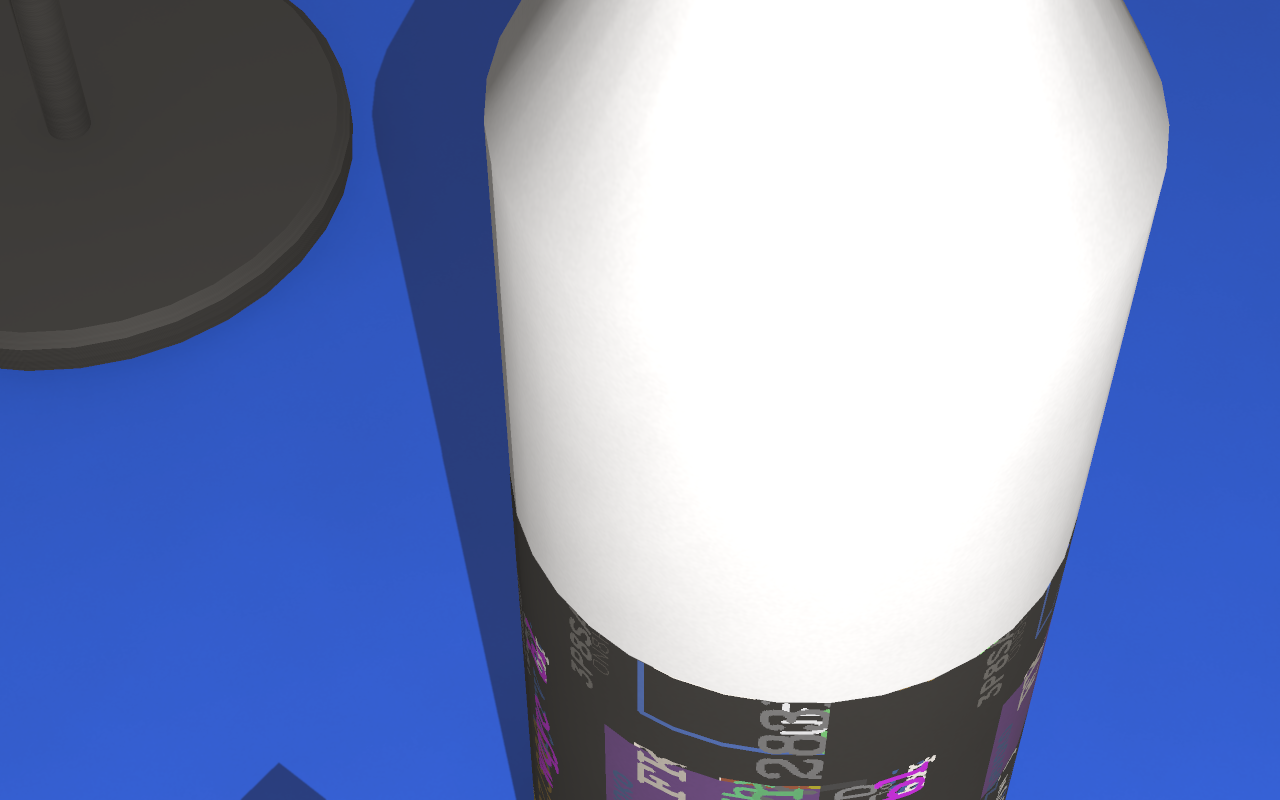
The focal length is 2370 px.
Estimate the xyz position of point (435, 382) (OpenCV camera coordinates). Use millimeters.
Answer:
(-49, -4, 573)

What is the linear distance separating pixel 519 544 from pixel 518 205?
0.283ft

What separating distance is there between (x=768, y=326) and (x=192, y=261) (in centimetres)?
32.6

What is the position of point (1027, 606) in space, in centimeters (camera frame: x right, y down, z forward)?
(5.7, 3.0, 34.8)

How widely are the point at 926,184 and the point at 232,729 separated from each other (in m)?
0.289

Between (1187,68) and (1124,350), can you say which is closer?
(1124,350)

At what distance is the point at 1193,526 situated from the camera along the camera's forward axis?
0.547 meters

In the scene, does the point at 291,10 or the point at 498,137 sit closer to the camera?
the point at 498,137

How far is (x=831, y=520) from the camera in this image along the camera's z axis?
304mm

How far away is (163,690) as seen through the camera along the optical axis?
521mm

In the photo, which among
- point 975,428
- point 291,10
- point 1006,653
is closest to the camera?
point 975,428

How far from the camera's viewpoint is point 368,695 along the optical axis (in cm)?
52.0

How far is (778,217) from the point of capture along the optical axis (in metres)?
0.272

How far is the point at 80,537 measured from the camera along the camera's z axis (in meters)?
0.545

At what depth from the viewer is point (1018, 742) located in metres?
0.404

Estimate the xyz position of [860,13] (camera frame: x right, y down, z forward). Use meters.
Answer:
(0.024, -0.043, 0.261)

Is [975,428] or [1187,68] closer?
[975,428]

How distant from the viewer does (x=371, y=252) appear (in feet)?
1.962

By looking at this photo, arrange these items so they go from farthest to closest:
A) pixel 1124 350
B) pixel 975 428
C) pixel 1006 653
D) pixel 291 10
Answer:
pixel 291 10 > pixel 1124 350 > pixel 1006 653 > pixel 975 428

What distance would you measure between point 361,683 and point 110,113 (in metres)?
0.177

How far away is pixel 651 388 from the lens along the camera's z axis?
11.51 inches

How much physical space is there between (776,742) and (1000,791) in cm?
7.3
